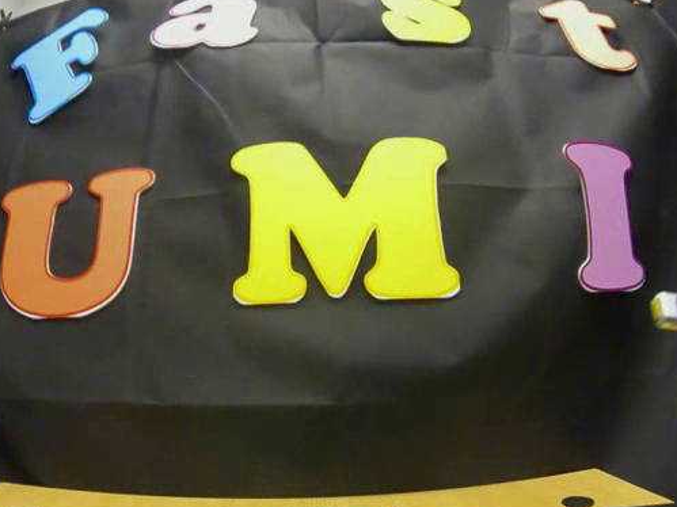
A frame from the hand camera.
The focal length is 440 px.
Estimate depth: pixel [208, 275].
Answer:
0.627 metres
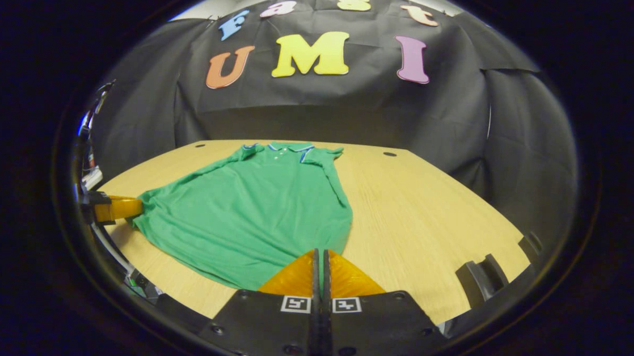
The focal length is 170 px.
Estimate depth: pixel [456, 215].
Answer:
0.227 metres
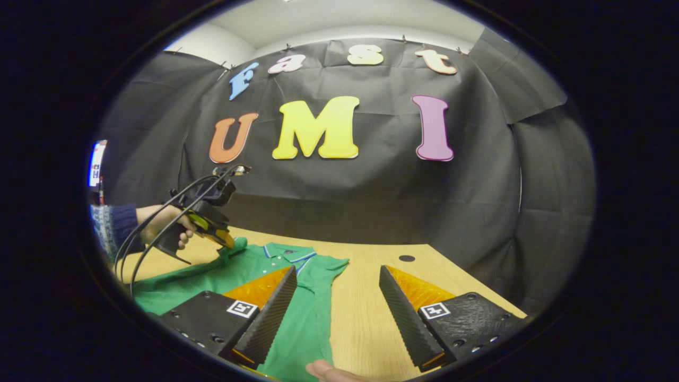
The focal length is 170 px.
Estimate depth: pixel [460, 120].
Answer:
0.493 metres
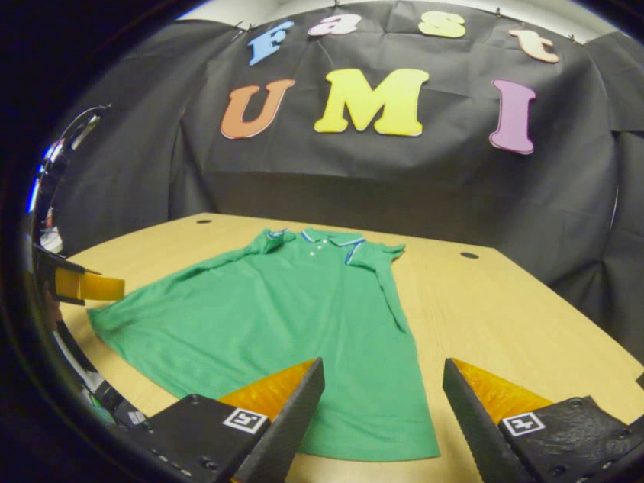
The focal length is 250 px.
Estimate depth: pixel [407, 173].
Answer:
0.677 metres
